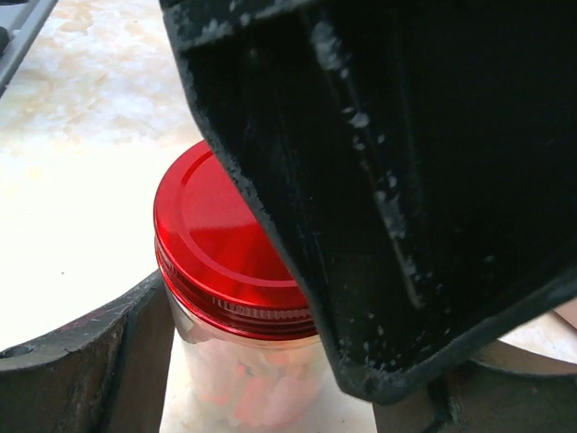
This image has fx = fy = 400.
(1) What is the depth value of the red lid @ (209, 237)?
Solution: ~0.091 m.
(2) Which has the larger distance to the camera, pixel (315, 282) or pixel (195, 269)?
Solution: Pixel (195, 269).
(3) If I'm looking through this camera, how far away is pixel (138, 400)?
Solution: ~0.097 m.
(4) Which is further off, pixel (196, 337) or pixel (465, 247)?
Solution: Pixel (196, 337).
